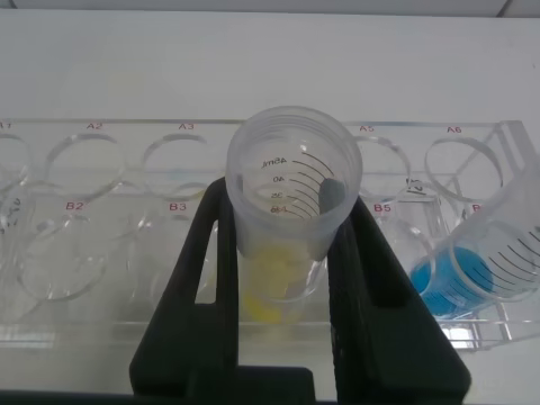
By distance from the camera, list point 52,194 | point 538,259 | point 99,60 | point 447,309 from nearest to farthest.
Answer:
point 538,259 → point 447,309 → point 52,194 → point 99,60

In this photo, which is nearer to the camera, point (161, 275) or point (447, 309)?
point (447, 309)

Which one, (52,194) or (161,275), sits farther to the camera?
(52,194)

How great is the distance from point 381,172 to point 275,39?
140mm

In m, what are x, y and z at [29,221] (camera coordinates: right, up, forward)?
(-0.137, -0.011, 0.199)

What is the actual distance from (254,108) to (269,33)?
80 millimetres

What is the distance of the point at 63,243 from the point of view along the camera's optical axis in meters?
0.19

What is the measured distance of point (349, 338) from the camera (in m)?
0.08

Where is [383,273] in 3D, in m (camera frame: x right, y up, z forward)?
(0.027, -0.017, 0.088)

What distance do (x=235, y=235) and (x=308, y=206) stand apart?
3.3 centimetres

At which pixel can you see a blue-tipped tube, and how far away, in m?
[500, 253], 0.114 m

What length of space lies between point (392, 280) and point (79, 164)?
0.20m

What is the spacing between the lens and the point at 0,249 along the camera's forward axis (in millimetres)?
192

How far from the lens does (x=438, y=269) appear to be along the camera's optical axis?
147 mm

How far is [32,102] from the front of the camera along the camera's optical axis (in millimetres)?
245

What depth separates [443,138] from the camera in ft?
0.81

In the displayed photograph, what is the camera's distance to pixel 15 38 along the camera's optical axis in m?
0.28

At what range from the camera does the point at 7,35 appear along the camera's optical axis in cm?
27.8
